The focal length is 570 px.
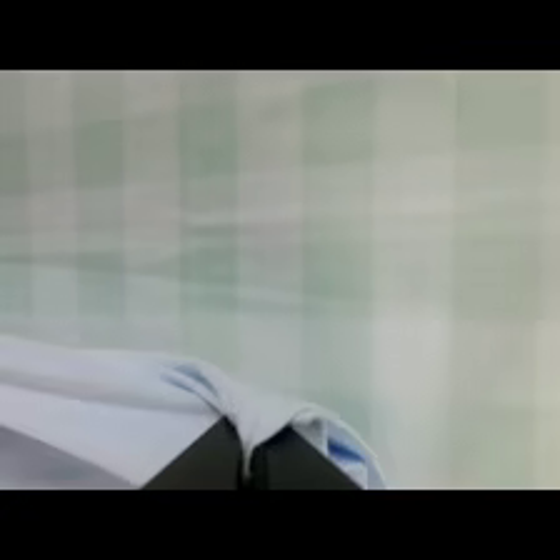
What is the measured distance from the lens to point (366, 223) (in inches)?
12.13

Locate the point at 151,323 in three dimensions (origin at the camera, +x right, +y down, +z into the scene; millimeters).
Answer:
(-59, 8, 367)

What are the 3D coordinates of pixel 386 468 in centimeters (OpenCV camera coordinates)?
(7.8, 8.6, 31.1)

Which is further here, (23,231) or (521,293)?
(23,231)

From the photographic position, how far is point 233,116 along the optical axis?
0.34 metres

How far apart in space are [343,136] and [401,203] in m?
0.05

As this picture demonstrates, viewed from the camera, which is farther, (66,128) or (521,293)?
(66,128)

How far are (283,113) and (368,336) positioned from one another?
13.4 cm

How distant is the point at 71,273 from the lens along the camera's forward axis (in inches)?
15.42

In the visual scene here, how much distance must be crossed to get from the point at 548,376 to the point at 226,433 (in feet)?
0.61

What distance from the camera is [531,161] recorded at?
27.5 cm

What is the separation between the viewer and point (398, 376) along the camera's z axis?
12.00 inches

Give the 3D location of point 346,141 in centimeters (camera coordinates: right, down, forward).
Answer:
(5.6, -9.2, 31.0)

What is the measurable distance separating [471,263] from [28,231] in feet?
0.96

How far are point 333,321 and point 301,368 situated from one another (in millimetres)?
34

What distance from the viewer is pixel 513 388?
28.1 centimetres

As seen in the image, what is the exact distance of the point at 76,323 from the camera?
1.291 feet

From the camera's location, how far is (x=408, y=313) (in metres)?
0.30

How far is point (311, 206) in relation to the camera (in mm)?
320

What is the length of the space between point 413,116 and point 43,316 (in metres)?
0.27
